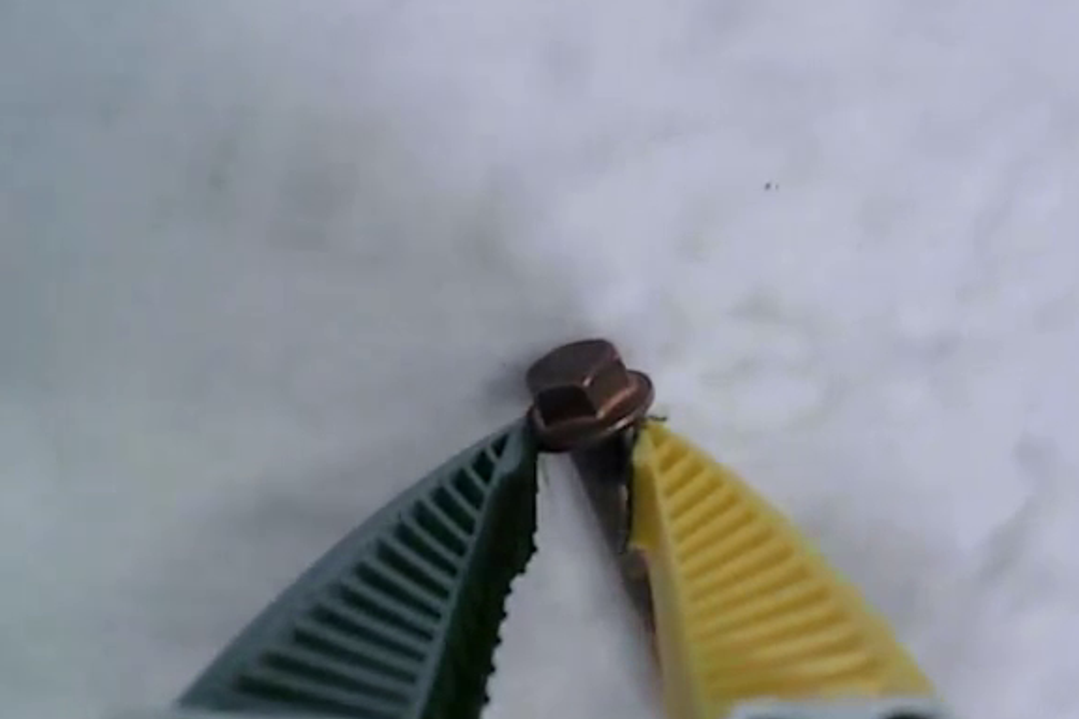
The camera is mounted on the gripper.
Input: Let's figure out how wide the bolt is. I need it in centimeters.
Output: 1.6
